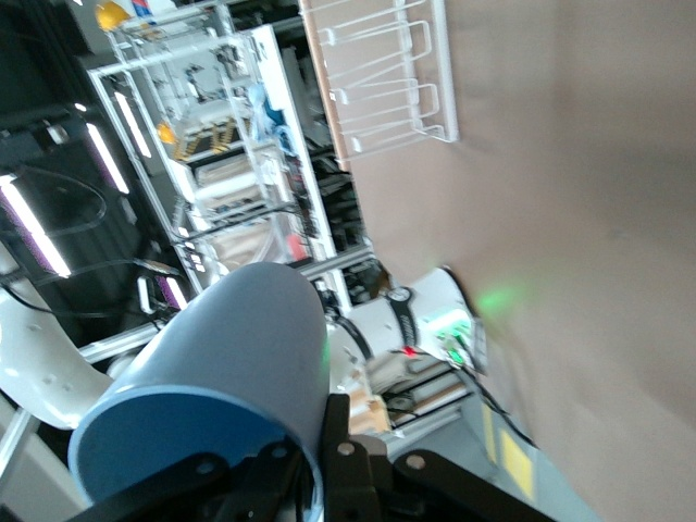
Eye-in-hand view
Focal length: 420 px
Query: What distance separates the spot at pixel (163, 358) from the camera? No need to be exact.
Result: 12 cm.
Query: Tell me the distance from the camera to the spot at pixel (472, 237). No need to be exact.
Result: 75 cm.
Query: What distance separates the spot at pixel (225, 332) from the camera? No need to be exact.
Result: 13 cm.
Query: Estimate the distance from the camera to the cup at pixel (224, 363). No need to be exact.
Result: 12 cm.
Query: depth from camera for the spot at pixel (215, 457)
No need to be exact.
Result: 11 cm.
Query: Is distance camera to the spot at pixel (345, 436) smaller than 5 cm? Answer yes or no.
Result: No.
Query: Depth to the spot at pixel (216, 389), please. No need to be exact.
Result: 11 cm.
